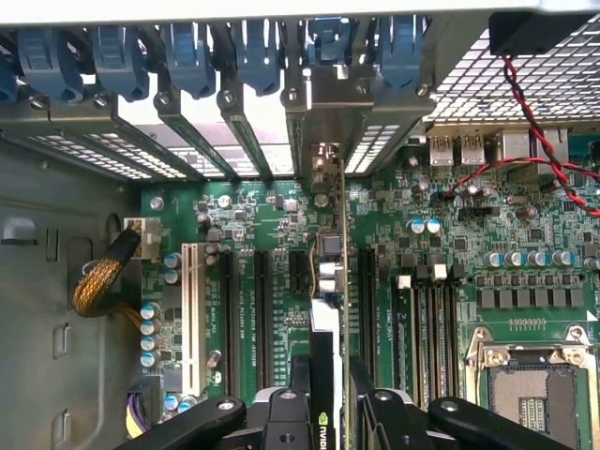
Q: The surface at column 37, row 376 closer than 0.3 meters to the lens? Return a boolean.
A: true
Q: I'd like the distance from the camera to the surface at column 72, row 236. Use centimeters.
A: 17 centimeters or so.
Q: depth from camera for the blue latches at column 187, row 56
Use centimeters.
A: That's 10 centimeters.
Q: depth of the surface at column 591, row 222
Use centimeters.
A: I'd say 22 centimeters.
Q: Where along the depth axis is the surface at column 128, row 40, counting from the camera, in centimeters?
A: The depth is 10 centimeters.
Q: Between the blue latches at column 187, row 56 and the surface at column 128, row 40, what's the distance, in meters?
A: It comes to 0.02 meters.
